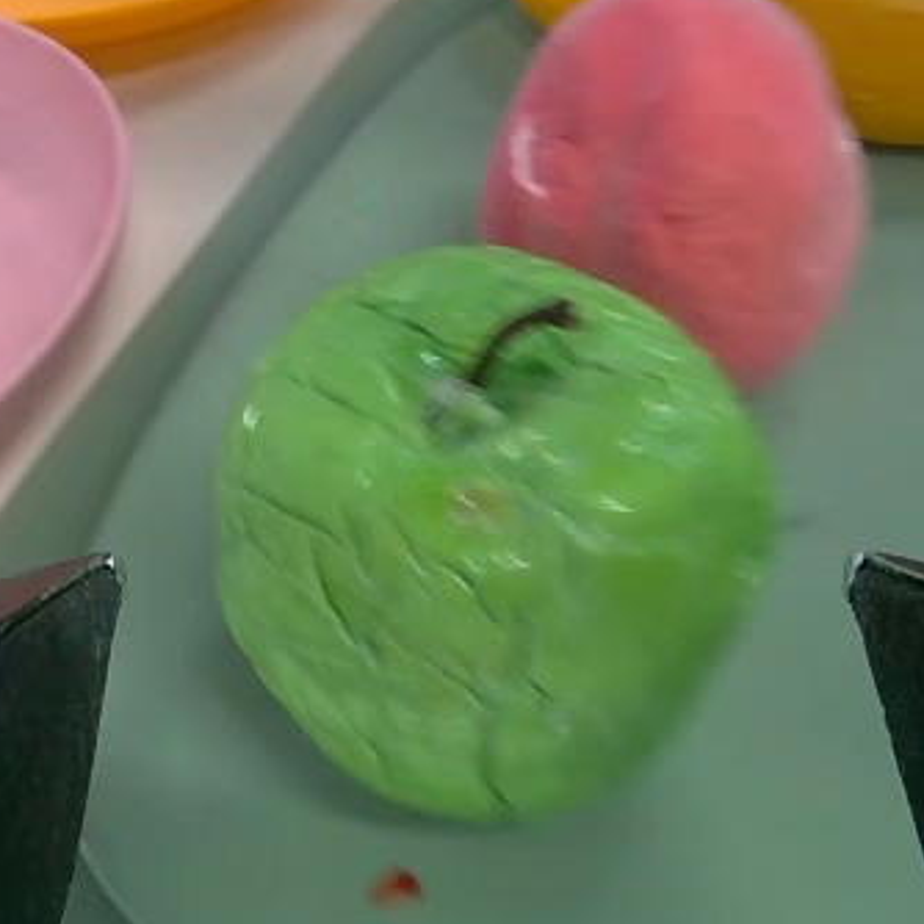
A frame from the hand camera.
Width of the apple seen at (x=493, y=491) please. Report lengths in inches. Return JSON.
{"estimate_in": 2.6}

